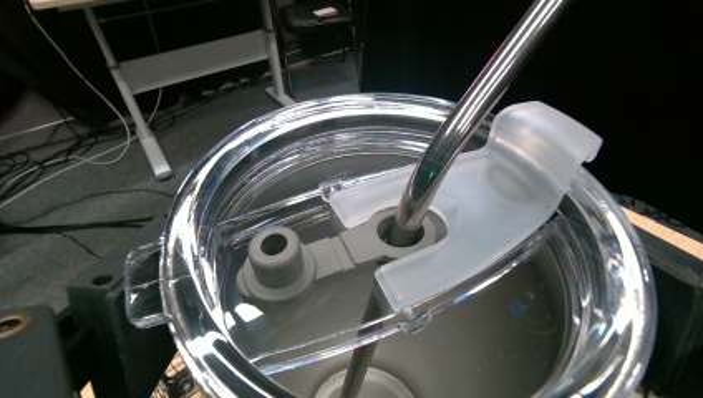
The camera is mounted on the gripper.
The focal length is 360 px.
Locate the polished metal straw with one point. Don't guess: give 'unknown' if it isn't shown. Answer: (463, 116)
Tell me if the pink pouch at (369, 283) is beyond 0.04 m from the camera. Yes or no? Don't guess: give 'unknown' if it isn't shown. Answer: unknown
